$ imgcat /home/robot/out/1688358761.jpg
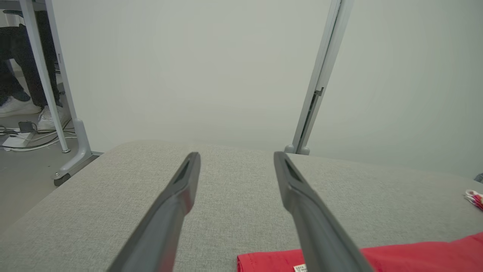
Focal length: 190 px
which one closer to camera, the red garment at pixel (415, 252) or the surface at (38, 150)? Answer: The nearer one is the red garment at pixel (415, 252).
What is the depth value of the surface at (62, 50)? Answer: 0.652 metres from the camera.
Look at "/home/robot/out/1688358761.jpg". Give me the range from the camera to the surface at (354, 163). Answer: Depth: 0.481 metres.
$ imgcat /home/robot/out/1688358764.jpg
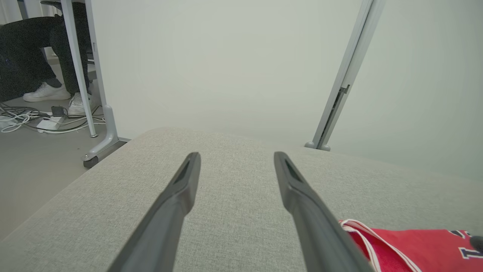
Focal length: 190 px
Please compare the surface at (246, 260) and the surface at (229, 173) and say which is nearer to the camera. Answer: the surface at (246, 260)
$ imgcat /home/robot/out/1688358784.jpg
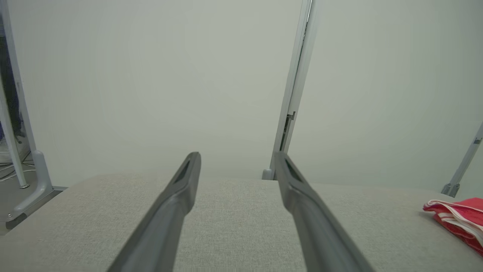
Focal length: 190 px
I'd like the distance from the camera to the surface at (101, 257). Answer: 0.228 metres from the camera.
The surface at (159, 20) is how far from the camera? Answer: 0.591 metres.
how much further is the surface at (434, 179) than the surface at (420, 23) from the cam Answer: That's about 0.244 metres.
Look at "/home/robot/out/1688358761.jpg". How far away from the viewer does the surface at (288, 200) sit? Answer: 0.081 metres, roughly.
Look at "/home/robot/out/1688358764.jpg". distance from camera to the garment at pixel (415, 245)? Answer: 0.227 metres, roughly.
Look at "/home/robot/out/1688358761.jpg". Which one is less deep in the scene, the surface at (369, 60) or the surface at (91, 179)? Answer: The closer one is the surface at (91, 179).
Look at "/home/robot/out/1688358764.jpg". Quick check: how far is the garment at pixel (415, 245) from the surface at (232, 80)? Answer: Estimated: 0.685 metres.
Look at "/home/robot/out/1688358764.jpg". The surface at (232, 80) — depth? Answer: Roughly 0.731 metres from the viewpoint.
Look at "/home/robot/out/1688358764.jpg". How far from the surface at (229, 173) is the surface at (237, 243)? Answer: I'd say 0.131 metres.
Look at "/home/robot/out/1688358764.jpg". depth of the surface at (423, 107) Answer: 0.692 metres or so.
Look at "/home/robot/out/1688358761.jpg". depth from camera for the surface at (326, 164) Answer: Maybe 0.455 metres.
